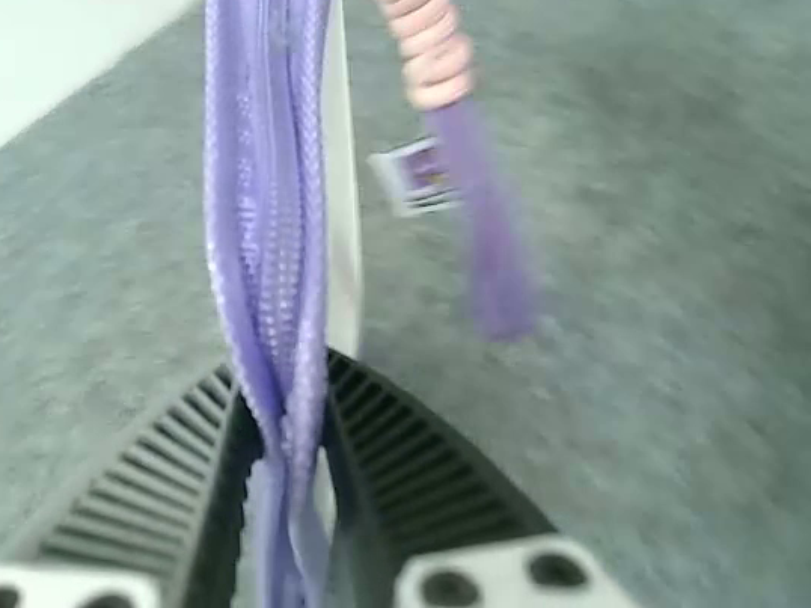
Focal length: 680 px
the small white tag @ column 410, row 171 width across: 1.3 in
the small white tag @ column 410, row 171 distance from lens: 14.9 in
